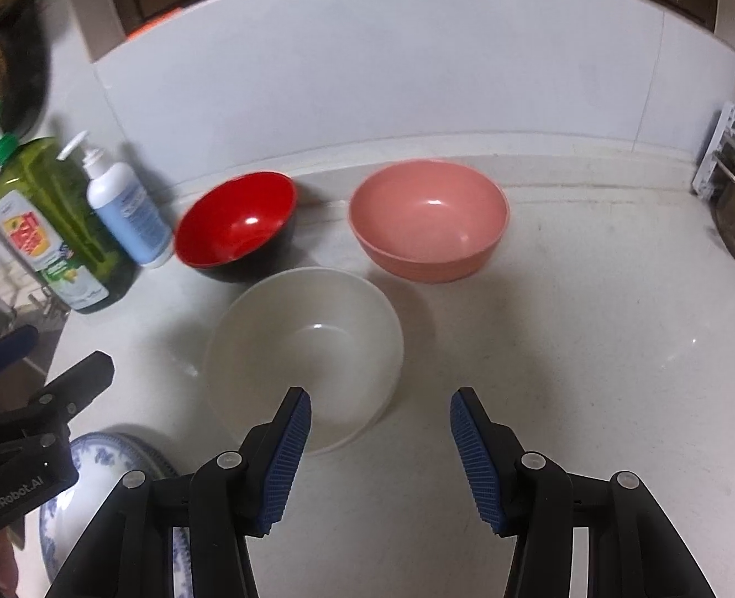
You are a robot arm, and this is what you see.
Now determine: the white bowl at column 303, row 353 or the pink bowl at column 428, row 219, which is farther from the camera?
The pink bowl
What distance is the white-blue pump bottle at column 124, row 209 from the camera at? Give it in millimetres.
Roughly 267mm
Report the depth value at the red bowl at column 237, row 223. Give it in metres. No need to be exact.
Roughly 0.31m
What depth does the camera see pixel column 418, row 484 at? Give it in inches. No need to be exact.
Roughly 7in
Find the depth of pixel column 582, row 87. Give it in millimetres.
Roughly 237mm
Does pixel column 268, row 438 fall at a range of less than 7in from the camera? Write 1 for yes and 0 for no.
1
